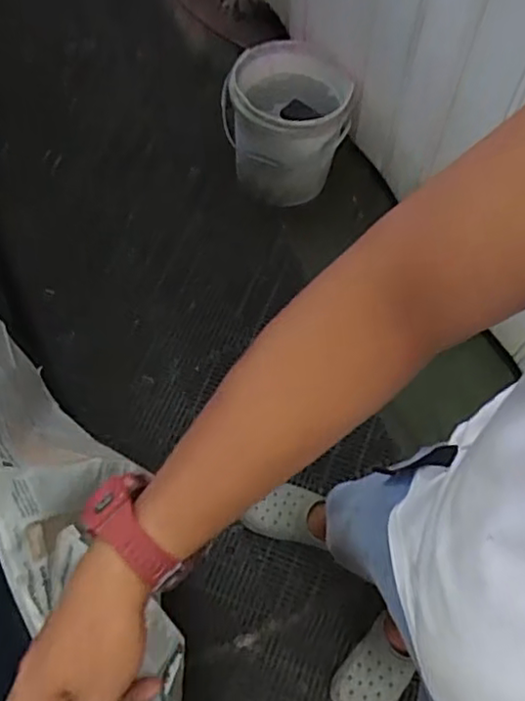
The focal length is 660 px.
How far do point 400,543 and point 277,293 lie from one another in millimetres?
996

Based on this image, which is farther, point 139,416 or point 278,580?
point 139,416

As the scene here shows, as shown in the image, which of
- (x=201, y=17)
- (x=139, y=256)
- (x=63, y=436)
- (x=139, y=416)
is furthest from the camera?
(x=201, y=17)

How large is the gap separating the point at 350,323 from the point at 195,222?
1.507 meters

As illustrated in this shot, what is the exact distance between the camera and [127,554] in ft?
1.300

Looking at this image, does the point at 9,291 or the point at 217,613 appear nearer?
the point at 217,613

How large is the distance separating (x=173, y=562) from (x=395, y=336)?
194 millimetres

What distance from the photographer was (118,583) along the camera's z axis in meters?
0.399

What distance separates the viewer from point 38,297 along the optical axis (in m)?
1.659

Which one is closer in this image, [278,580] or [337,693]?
[337,693]

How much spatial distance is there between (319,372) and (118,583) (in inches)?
6.98

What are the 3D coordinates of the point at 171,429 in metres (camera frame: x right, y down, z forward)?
(-0.213, 0.186, 1.536)

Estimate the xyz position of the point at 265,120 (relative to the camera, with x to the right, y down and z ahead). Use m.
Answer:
(0.007, -0.546, 1.565)

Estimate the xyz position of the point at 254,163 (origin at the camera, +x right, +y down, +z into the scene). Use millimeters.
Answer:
(-19, -462, 1626)

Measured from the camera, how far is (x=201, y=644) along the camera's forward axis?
4.437ft

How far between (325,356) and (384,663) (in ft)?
3.591

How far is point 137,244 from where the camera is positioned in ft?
5.870

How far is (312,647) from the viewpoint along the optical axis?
1365 mm

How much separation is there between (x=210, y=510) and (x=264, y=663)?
1083 mm

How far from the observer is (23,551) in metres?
0.692

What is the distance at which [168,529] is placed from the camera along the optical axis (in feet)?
1.350

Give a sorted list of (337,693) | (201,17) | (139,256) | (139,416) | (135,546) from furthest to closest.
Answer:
(201,17) → (139,256) → (139,416) → (337,693) → (135,546)

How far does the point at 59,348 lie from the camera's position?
1.577m
